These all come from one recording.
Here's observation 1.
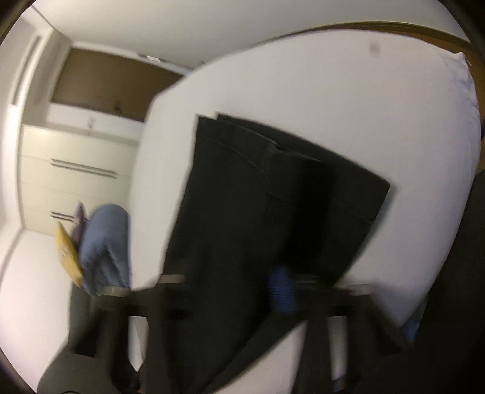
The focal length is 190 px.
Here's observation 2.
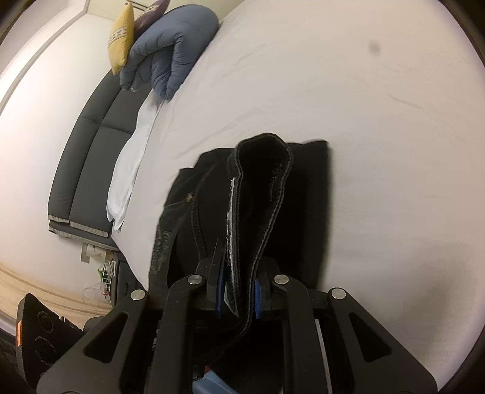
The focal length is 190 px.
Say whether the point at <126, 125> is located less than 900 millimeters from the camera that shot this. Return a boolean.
False
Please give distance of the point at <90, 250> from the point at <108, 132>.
Somewhere around 1186 millimeters.
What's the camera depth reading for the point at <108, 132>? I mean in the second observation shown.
I'd estimate 1397 millimeters.
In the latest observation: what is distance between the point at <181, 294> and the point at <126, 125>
My estimate is 1983 millimeters.
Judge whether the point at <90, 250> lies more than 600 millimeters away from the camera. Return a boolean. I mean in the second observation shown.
True
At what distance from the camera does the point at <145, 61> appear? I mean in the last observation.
The point at <145, 61> sits about 671 millimeters away.
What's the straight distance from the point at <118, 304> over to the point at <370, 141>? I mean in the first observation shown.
Estimated: 166 millimeters.
